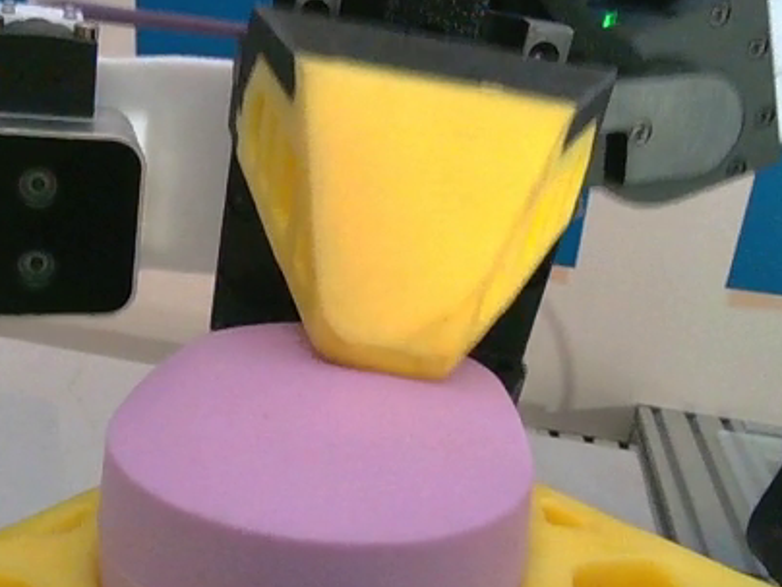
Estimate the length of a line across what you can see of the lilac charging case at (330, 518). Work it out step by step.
True size ≈ 3.5 cm
Endpoints: (99, 518), (527, 518)
Apparent size = 527 - 99 = 428 px
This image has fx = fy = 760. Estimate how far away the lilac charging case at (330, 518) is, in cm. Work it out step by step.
Depth = focal length * true size / apparent size = 760 * 3.5 / 428 = 6.2 cm
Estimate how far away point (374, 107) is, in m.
0.088
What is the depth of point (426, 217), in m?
0.083
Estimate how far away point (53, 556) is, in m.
0.071
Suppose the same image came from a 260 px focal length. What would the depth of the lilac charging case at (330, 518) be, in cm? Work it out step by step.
Depth = focal length * true size / apparent size = 260 * 3.5 / 428 = 2.1 cm
